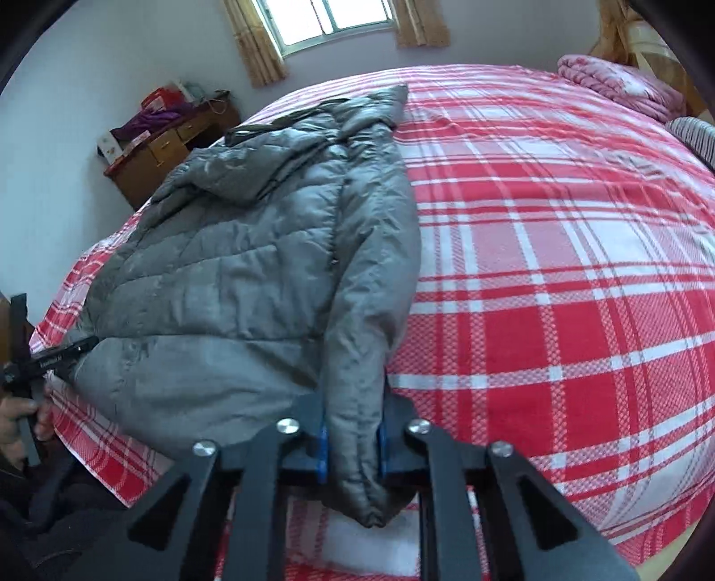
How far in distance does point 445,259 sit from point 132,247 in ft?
1.303

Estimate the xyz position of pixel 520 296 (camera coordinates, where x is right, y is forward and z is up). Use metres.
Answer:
(0.092, 0.126, 0.005)

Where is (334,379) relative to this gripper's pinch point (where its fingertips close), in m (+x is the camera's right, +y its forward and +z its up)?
(-0.006, -0.033, 0.010)

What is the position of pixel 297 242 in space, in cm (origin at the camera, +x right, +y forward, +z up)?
(-3.3, 16.9, 4.1)

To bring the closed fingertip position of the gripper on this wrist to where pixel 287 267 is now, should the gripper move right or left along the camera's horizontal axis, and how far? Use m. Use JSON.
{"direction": "left", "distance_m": 0.037}

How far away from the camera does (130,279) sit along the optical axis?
9.75 inches

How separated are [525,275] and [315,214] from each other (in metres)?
0.141

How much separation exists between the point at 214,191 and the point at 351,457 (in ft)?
0.984

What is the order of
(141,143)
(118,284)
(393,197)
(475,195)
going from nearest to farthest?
(393,197)
(475,195)
(118,284)
(141,143)

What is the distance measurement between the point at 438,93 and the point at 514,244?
0.517 m

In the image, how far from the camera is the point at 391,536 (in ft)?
0.256

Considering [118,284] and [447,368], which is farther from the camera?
[118,284]

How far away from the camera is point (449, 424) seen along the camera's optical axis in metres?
0.102

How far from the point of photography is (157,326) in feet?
0.599

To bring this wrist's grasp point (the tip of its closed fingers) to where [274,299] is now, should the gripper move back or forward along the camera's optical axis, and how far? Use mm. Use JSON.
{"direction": "forward", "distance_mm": 24}

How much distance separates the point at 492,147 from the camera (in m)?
0.230

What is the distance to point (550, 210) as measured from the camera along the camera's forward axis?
0.509 feet

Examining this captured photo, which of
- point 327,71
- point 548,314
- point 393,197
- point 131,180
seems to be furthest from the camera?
point 327,71

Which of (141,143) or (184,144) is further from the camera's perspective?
(184,144)

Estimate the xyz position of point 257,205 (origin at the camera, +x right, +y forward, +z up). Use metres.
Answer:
(-0.085, 0.233, 0.094)

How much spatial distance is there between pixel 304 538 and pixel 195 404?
0.296 feet

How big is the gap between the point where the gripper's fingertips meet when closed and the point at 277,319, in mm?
53

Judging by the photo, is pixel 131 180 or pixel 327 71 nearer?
pixel 131 180

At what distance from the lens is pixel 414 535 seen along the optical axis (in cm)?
7.6

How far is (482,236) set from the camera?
0.516 feet

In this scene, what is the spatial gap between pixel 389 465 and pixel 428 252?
128mm

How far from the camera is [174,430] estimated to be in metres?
0.123
